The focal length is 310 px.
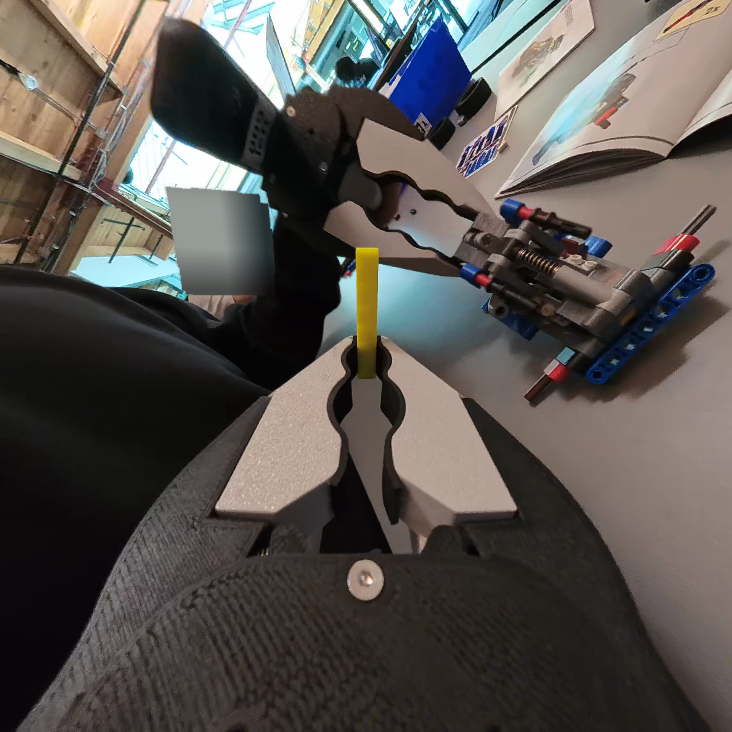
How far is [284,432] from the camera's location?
8.2cm

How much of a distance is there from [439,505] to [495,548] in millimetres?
12

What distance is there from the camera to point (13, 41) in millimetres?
2653

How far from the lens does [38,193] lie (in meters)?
3.648

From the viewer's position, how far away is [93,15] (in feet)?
10.208

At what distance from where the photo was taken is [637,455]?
0.116 m

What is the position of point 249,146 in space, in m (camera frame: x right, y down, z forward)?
(-0.072, -0.136, 0.191)

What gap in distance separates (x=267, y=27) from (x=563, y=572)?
1642mm

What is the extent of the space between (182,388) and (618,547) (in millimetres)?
278

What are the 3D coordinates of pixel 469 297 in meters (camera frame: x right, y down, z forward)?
(0.083, -0.055, 0.248)

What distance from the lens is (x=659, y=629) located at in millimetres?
92

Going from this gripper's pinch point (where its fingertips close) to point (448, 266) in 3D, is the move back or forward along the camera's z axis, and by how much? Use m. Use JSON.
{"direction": "forward", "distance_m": 0.033}

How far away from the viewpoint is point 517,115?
13.28 inches

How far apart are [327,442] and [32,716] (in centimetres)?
5.8

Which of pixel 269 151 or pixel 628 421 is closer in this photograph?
pixel 628 421

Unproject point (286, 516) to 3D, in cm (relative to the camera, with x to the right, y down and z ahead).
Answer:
(-1.7, 3.1, 6.4)

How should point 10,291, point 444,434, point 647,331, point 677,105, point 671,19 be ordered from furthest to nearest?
1. point 10,291
2. point 671,19
3. point 677,105
4. point 647,331
5. point 444,434

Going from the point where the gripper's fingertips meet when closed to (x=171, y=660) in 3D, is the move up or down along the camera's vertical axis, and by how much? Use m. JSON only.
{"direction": "down", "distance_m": 0.054}

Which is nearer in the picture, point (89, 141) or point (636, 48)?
point (636, 48)

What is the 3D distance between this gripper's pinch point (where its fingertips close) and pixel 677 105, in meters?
0.212

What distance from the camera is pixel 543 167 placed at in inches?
8.85

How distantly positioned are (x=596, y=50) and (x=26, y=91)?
4.975m

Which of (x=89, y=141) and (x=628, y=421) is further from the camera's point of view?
(x=89, y=141)

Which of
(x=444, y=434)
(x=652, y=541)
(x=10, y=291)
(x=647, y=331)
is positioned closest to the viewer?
(x=444, y=434)

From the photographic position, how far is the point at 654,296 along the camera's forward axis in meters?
0.116

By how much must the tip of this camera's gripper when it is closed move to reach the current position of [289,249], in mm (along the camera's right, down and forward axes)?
(-74, -97, 143)

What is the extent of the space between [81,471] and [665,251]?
1.004 feet
